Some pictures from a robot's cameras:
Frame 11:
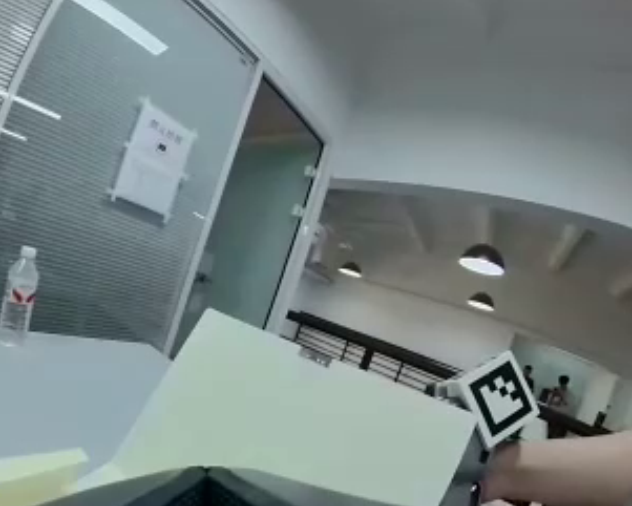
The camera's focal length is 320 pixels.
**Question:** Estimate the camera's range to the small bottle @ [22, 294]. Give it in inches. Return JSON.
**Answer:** {"result_in": 18}

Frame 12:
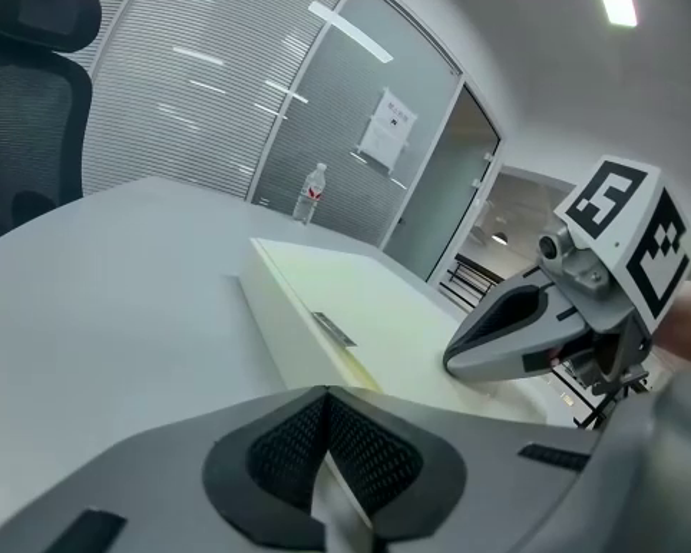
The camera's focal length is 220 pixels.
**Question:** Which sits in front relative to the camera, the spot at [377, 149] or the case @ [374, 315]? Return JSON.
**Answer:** {"result": "case @ [374, 315]"}

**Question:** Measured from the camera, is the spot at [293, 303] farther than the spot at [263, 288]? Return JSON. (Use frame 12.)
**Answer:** {"result": false}

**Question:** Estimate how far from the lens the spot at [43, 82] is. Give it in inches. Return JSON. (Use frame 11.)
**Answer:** {"result_in": 33}

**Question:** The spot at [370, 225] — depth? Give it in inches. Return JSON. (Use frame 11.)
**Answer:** {"result_in": 162}

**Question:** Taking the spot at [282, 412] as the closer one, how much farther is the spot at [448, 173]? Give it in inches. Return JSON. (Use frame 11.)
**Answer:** {"result_in": 77}

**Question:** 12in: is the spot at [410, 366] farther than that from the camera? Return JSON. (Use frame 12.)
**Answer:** {"result": false}

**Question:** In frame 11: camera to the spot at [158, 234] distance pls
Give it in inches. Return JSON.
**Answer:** {"result_in": 53}

